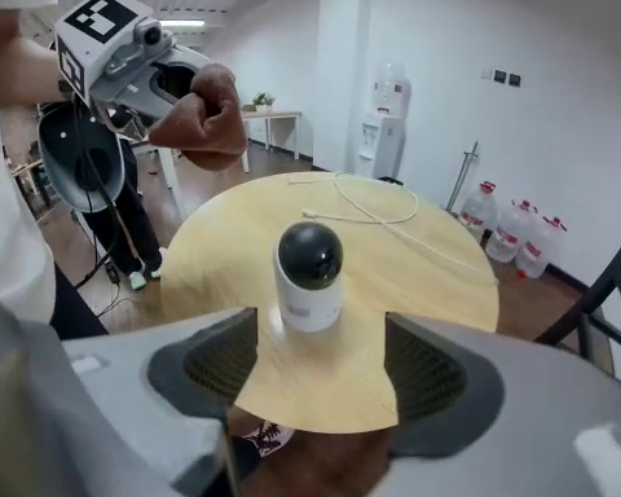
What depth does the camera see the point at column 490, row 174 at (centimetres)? 114.1 centimeters
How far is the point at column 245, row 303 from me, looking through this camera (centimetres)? 22.5 centimeters
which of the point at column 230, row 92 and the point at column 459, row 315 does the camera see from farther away The point at column 459, row 315
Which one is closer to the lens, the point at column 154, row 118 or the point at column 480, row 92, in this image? The point at column 154, row 118
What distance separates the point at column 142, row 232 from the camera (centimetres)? 87.0 centimeters
